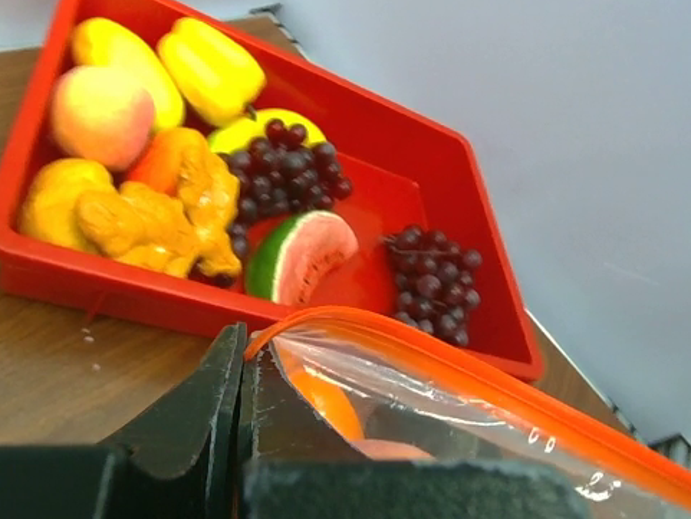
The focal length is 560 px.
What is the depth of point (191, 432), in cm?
8.3
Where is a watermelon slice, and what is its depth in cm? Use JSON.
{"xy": [312, 242], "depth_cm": 46.9}
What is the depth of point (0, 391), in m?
0.325
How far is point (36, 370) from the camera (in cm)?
34.1
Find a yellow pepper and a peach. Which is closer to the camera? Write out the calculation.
Yellow pepper: at (216, 74), depth ≈ 46.0 cm
Peach: at (104, 109), depth ≈ 37.7 cm
Comparison: 37.7 < 46.0
Closer to the camera: peach
